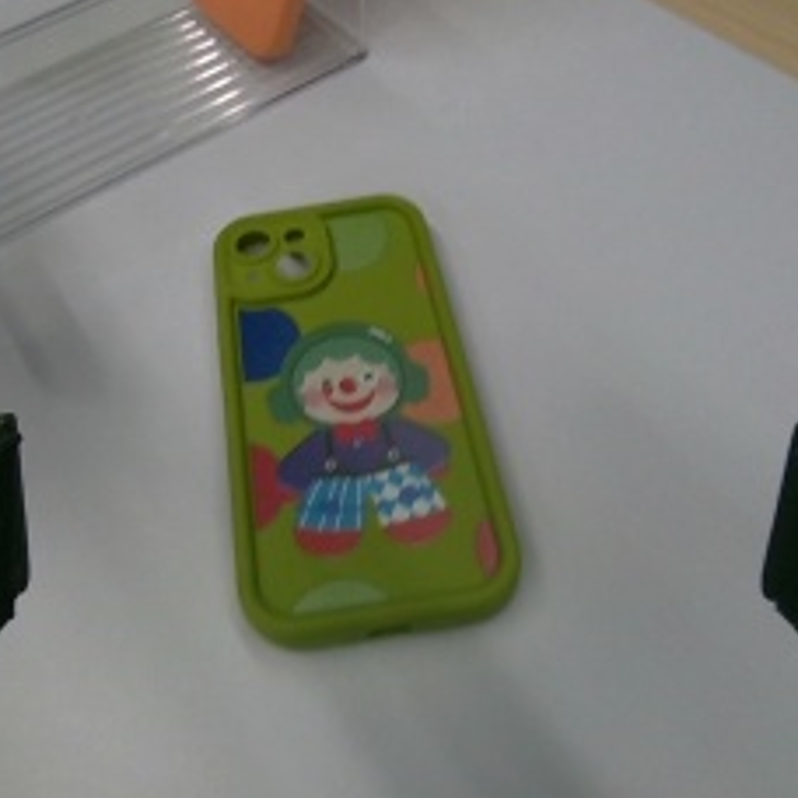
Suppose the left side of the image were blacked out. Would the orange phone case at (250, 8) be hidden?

yes

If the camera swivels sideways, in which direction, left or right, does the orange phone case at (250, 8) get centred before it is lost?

left

